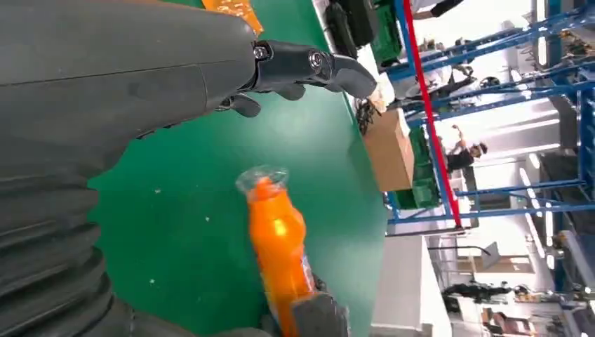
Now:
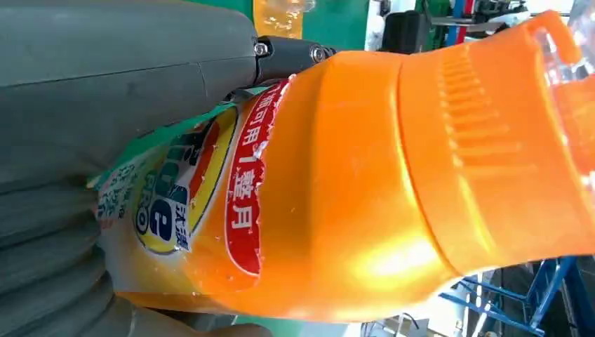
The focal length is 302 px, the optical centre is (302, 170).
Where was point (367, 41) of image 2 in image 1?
[319, 8]
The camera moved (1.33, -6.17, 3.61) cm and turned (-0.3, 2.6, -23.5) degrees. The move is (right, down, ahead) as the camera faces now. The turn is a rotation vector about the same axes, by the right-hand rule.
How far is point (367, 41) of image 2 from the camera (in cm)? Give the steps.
Same point in image 1: (319, 8)
Lens distortion: small
Without the rotation = (319, 8) rotated by (0.3, -2.6, 23.5) degrees = (369, 24)
Disparity in y = 24 − 41 = -17 px
Pixels from centre = 24 − 170 = -146 px
Depth = (focal length × move down − pixels from centre × move ahead) / disparity = (302 × (-6.17) − (-146) × 3.61) / (-17) = (-1863.34 − (-527.06)) / (-17) = -1336.28 / (-17) = 78.6 cm
